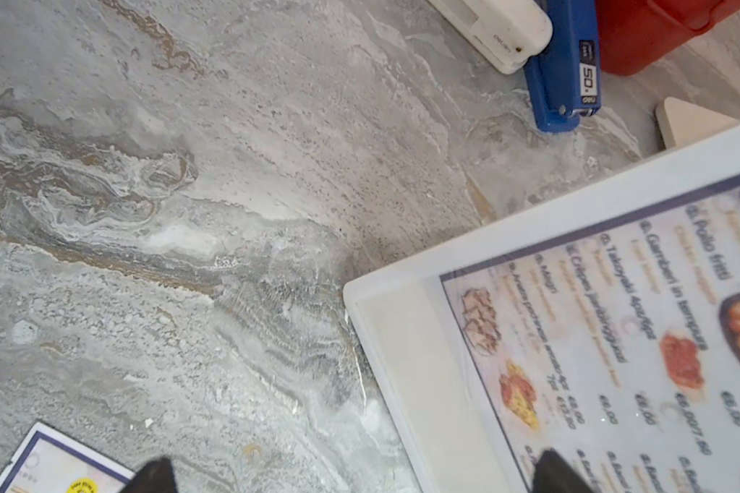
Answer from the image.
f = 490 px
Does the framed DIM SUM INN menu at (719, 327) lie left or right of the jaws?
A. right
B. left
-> A
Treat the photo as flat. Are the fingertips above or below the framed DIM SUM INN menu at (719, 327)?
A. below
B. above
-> A
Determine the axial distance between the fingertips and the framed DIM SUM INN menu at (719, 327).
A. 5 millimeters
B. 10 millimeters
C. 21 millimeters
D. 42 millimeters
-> D
